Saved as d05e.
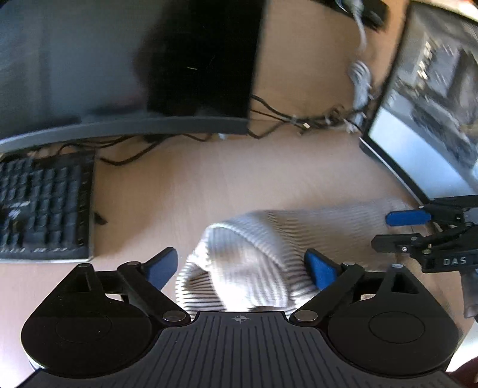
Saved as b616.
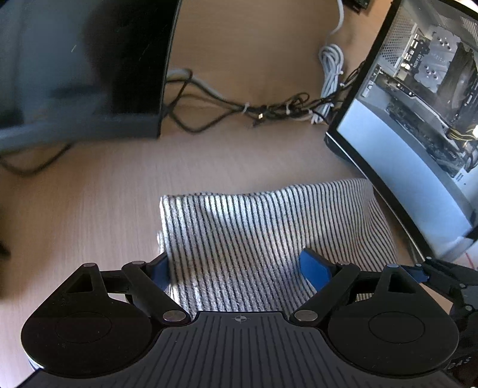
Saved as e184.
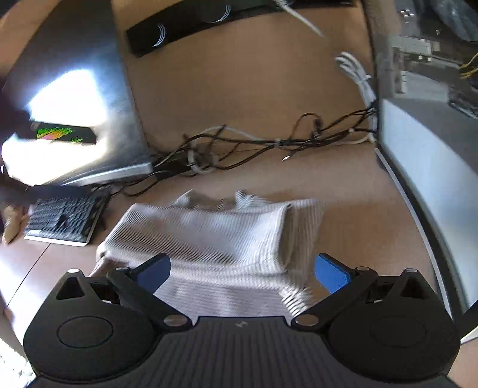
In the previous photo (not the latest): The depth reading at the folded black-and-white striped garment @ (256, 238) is 13.3cm.
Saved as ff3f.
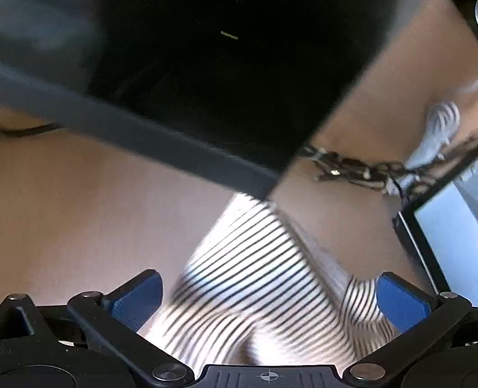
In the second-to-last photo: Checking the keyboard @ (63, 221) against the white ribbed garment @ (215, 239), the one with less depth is the white ribbed garment.
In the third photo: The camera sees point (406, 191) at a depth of 22.9cm.
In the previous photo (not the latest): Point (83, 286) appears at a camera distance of 6.2cm.
